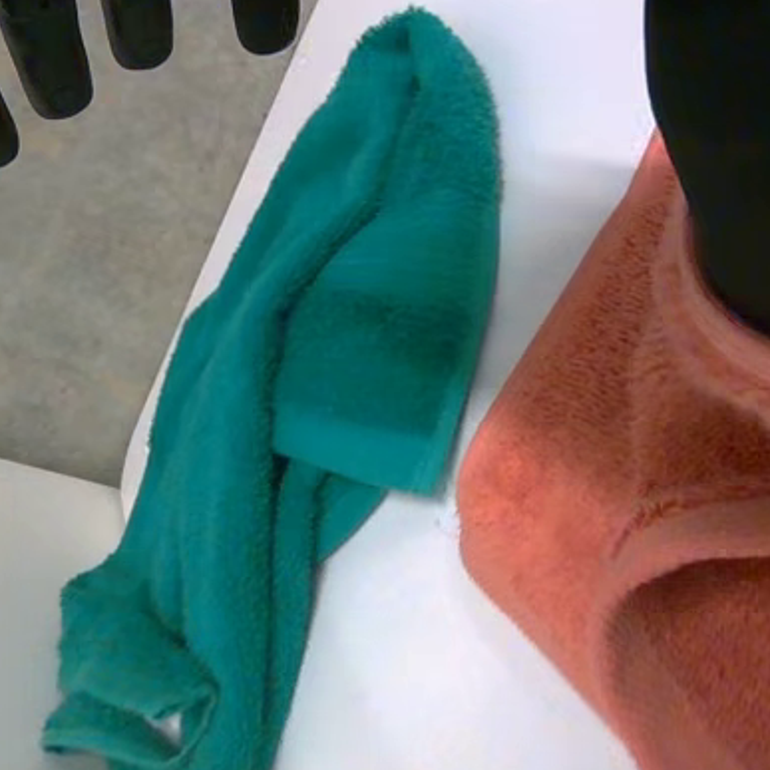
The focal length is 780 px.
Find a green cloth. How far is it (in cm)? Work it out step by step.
Location: (313, 394)
Edges: (109, 763), (487, 92)
Size in pixels = sqrt((487 - 109)**2 + (763 - 92)**2) = 770 px
Actual size ~ 31.1 cm
Distance = focal length * actual size / size in pixels = 780 * 31.1 / 770 = 31.5 cm
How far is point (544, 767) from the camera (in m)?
0.190
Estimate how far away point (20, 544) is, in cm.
53.3
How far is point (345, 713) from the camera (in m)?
0.266
